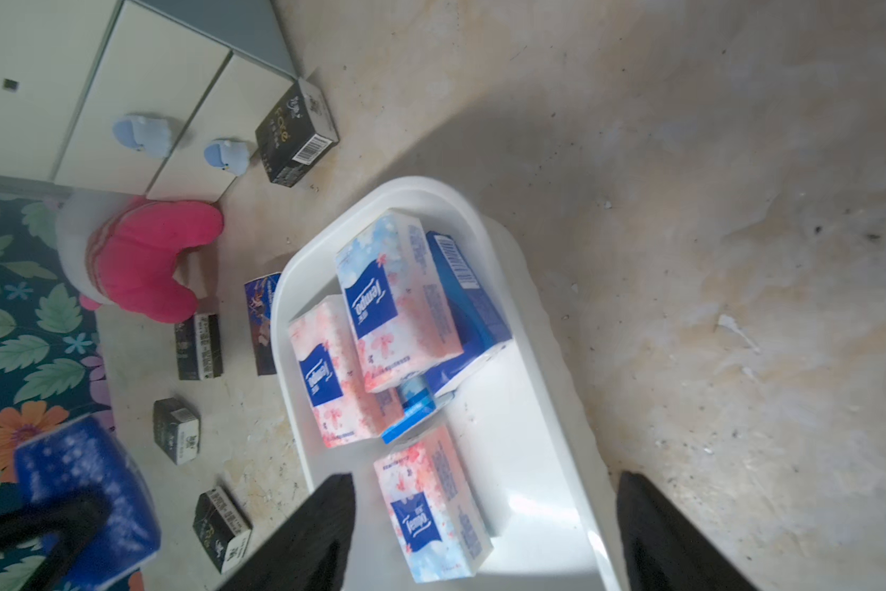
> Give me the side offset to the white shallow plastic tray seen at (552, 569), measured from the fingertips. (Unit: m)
0.046 meters to the right or so.
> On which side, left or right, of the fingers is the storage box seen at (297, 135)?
Looks like left.
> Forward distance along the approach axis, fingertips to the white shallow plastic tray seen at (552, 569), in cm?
5.6 centimeters from the fingertips.
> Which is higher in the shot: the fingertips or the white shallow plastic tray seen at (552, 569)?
The fingertips are higher in the shot.
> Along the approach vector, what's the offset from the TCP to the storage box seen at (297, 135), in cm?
About 21.9 centimeters, forward only.
